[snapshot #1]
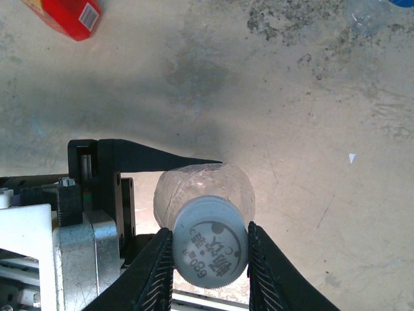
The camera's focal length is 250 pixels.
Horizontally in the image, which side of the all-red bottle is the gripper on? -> Right.
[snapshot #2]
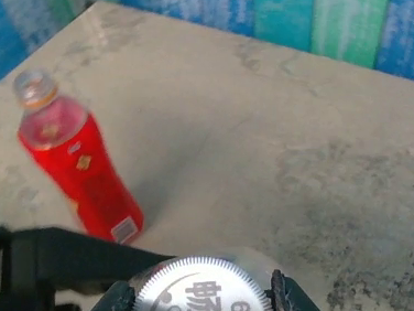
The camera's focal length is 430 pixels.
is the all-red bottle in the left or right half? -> Left.
